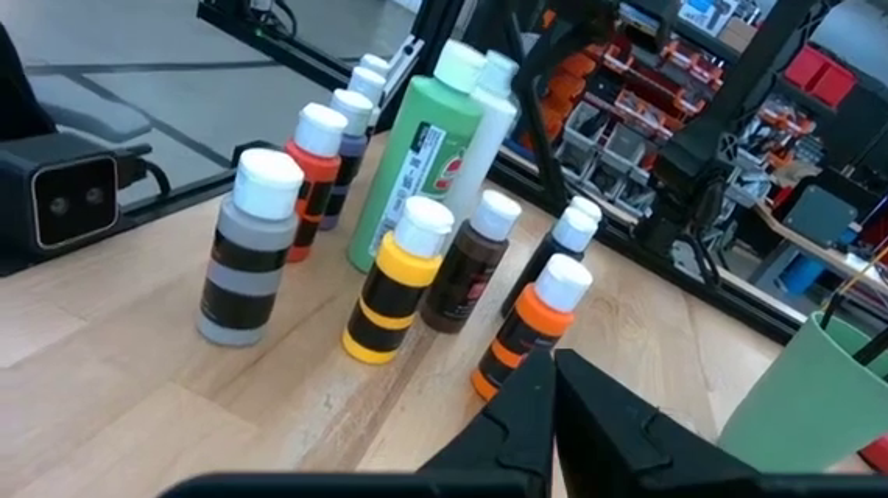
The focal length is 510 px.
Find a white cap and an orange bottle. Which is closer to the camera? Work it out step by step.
White cap: pixel (268, 173), depth ≈ 21.7 cm
Orange bottle: pixel (541, 318), depth ≈ 28.1 cm
Comparison: 21.7 < 28.1
Closer: white cap
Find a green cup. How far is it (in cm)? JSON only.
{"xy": [818, 410], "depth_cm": 32.3}
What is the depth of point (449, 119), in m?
0.301
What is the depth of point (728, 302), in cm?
63.3
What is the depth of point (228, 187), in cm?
36.5
